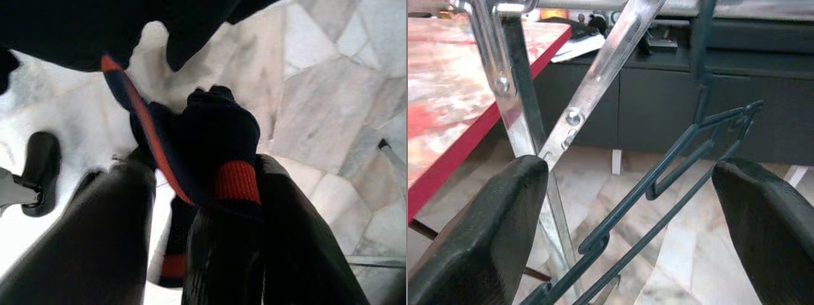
The surface at (315, 119) appears at a camera distance of 71 centimetres.
When the surface at (39, 172) and the surface at (274, 102) are compared by camera distance, the farther is the surface at (274, 102).
Between the surface at (70, 168) and the surface at (307, 131), the one that lies farther from the camera is the surface at (307, 131).
Relative to the camera, the surface at (224, 63) sits at a depth of 63 centimetres.
Measured in 3D, the distance from the surface at (39, 172) to the surface at (298, 90) is 64 centimetres.
Looking through the camera, the surface at (298, 90) is about 68 centimetres away.
